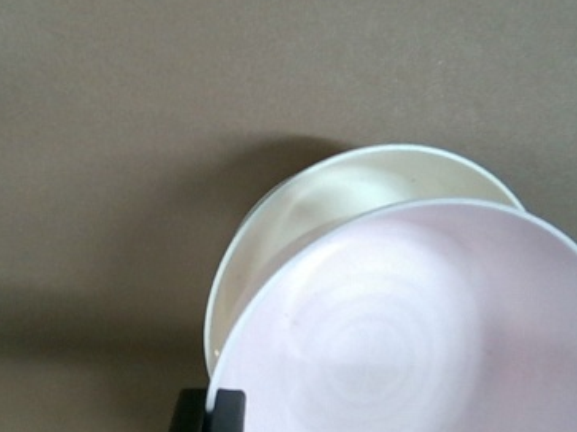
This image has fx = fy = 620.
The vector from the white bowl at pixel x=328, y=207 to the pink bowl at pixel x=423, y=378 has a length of 2.7 in.
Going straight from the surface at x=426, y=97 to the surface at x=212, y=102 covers 3.1 in.
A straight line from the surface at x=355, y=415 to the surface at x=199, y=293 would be 2.8 in long.
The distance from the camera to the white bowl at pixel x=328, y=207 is 8.8 in.
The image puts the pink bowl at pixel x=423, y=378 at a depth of 8.5 in.
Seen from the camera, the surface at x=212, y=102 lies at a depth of 8.4 in.
